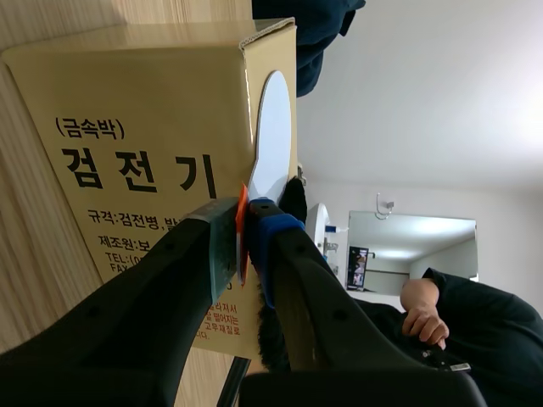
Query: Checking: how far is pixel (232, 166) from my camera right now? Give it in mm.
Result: Approximately 132 millimetres.
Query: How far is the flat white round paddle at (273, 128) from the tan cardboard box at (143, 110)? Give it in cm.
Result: Just about 5.5 centimetres.
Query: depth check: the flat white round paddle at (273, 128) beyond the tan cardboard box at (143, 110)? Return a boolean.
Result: True
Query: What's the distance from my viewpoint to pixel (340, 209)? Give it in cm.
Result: It's about 270.8 centimetres away.
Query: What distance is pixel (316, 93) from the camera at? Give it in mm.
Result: 1606 millimetres.
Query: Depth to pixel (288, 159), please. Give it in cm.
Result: Pixel (288, 159) sits about 18.3 centimetres away.
